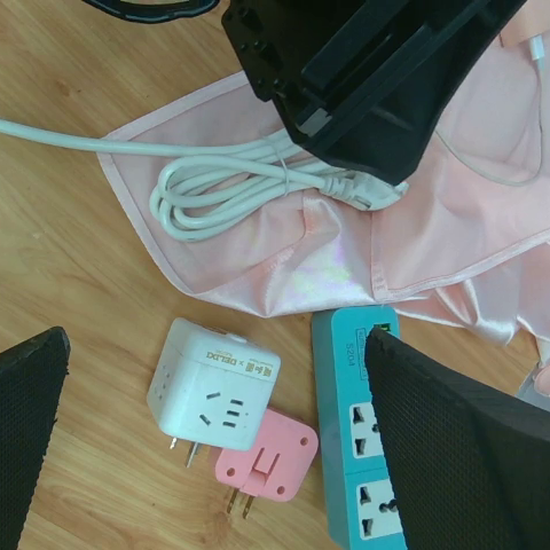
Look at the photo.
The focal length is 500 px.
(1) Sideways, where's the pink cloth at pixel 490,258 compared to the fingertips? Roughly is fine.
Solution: 19 centimeters to the right
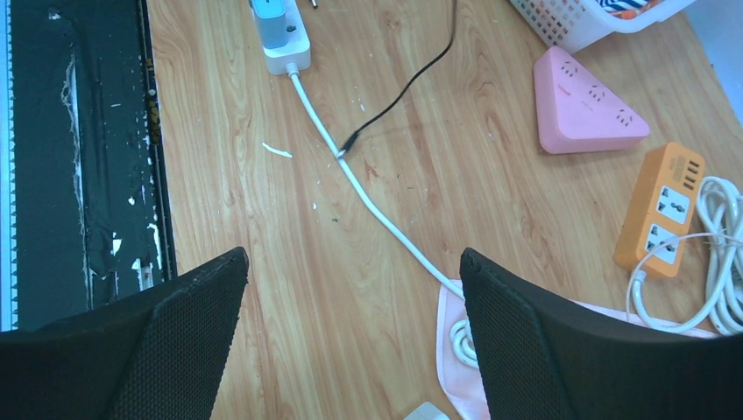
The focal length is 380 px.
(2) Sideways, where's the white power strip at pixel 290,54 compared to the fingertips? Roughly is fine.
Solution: 8 centimeters to the left
